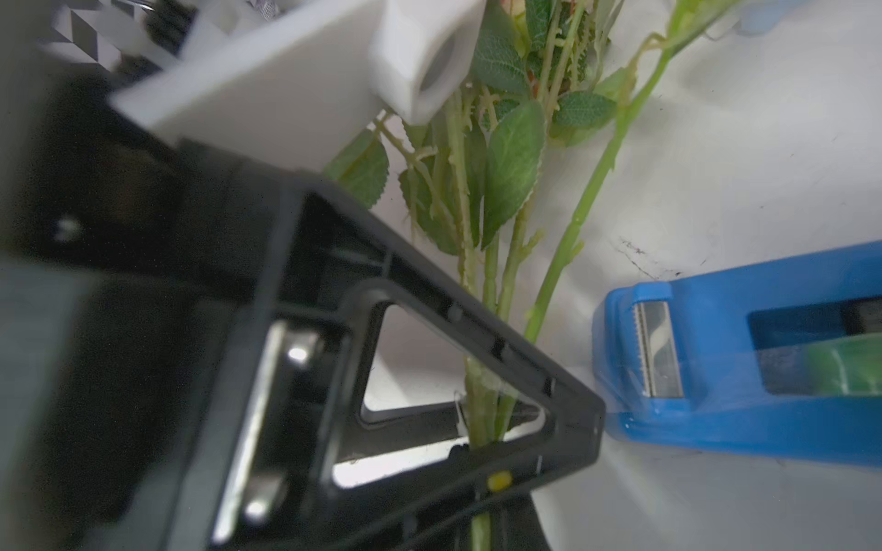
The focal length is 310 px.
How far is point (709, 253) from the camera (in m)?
0.127
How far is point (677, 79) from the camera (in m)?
0.159
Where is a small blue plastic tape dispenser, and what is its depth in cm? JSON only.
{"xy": [740, 372], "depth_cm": 8.8}
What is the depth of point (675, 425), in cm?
8.9
